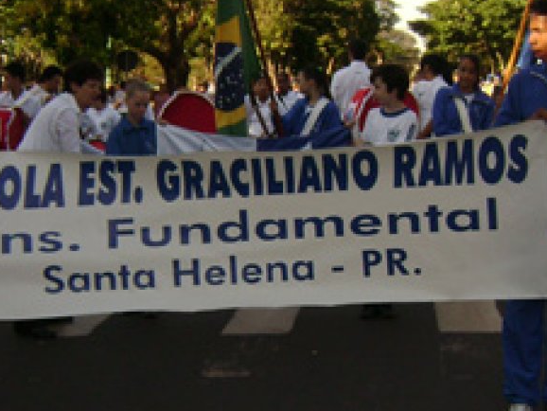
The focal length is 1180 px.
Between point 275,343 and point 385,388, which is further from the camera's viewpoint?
point 275,343

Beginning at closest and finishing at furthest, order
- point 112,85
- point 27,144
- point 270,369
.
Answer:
point 270,369
point 27,144
point 112,85

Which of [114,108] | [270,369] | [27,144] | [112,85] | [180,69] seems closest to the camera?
[270,369]

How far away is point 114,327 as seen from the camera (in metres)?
8.78

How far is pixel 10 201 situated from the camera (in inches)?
236

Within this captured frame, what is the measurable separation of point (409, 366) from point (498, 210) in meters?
1.67

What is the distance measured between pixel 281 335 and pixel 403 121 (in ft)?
6.35

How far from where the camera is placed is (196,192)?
604 cm

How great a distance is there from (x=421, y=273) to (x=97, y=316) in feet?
13.3

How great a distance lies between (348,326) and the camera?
8.51m

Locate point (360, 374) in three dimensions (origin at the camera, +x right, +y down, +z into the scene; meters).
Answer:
(0.51, 1.00, 6.97)

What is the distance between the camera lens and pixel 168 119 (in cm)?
1045

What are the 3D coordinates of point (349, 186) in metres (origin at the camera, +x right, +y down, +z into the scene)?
(0.39, -0.10, 5.97)

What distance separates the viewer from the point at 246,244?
6.00 meters

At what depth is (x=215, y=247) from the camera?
19.7ft

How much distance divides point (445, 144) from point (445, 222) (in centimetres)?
39

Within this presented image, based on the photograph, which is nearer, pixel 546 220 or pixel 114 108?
pixel 546 220

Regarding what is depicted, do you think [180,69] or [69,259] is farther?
[180,69]

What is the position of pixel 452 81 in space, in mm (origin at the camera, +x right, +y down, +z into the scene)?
(2040, -1404, 13434)

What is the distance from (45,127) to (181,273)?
2.80 meters

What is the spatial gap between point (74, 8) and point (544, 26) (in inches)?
1227

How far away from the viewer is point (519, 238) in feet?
18.8

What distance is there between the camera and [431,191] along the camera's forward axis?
5.90 meters
